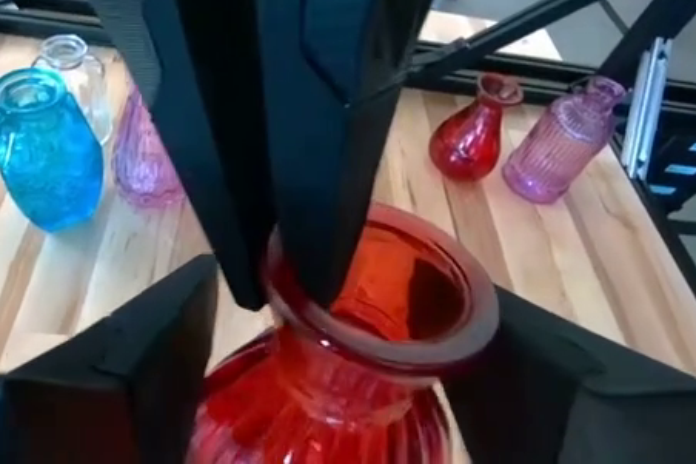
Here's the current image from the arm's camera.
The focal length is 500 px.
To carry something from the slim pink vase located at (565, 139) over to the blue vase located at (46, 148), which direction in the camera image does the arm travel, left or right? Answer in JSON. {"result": "left"}
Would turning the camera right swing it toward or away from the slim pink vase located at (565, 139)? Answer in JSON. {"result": "toward"}
